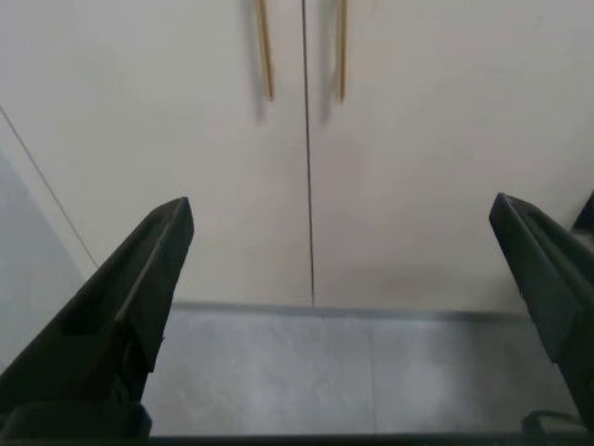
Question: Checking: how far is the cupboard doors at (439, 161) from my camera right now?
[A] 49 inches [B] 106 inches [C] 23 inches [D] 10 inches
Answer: C

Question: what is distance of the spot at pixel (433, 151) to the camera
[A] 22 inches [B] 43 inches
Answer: A

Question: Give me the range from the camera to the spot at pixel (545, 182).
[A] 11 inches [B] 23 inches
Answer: B

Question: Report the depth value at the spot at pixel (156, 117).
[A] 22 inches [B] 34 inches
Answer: A

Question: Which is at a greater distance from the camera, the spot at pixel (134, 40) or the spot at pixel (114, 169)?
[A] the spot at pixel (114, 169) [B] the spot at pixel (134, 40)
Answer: A

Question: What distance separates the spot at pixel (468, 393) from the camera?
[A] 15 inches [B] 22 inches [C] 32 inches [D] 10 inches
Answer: C

